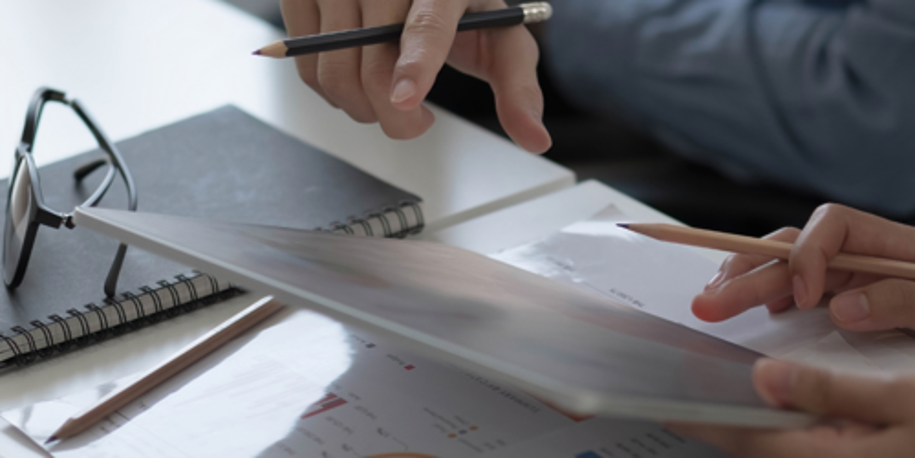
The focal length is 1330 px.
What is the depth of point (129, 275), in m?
0.547
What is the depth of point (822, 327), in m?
0.525
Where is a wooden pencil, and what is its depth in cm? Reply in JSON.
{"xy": [169, 369], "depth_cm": 50.3}
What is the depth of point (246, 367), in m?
0.508
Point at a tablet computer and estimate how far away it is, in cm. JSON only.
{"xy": [476, 314], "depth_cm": 42.3}
